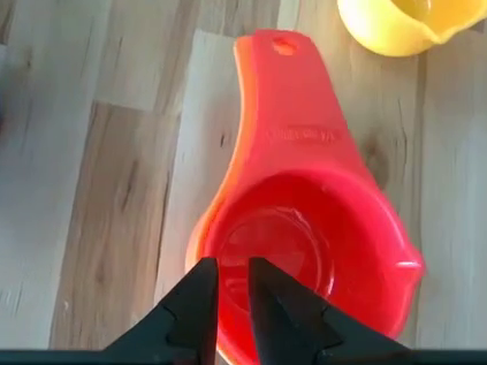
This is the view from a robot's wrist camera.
### Which edge of the image, right or left, should be trimmed inward to remove the yellow cup at (x=398, y=27) while keeping the red cup at (x=301, y=212)?
Options: right | left
right

### If you flipped this picture across its horizontal axis, on which side of the yellow cup at (x=398, y=27) would the red cup at (x=301, y=212) be: right or left?
Options: left | right
left

